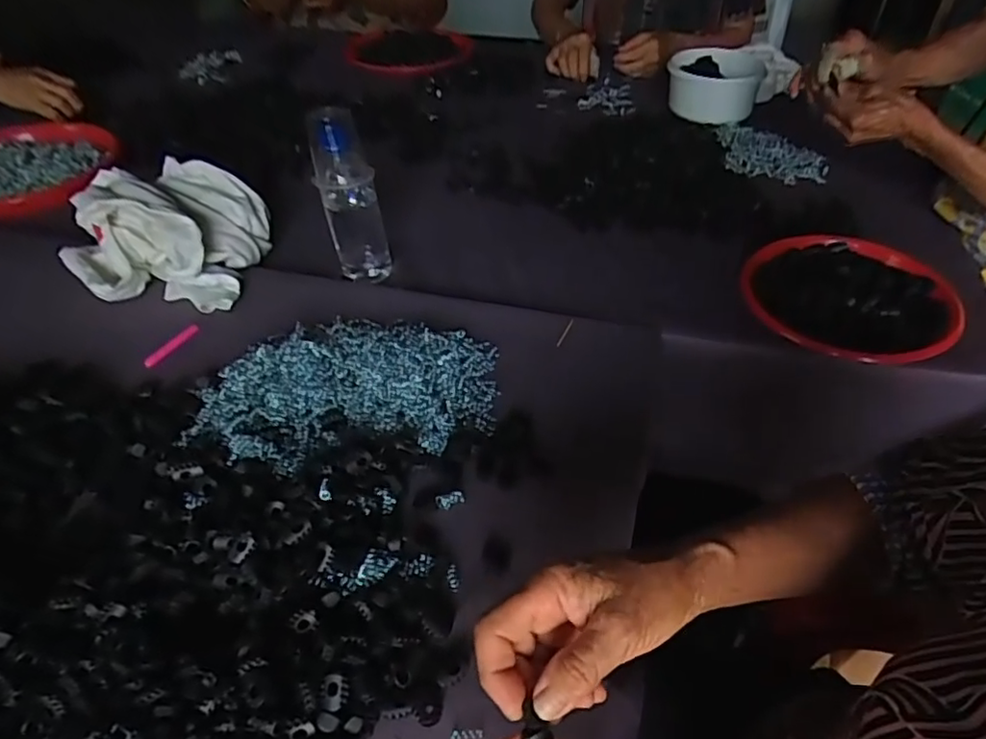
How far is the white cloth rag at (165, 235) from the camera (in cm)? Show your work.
Endpoints: (60, 249), (270, 249)
Physical span ≈ 23.2 cm
Span in pixels = 270 − 60 = 210 px
Focal length ≈ 610 px
Depth = focal length × physical span / span in pixels = 610 × 23.2 / 210 = 67.4 cm
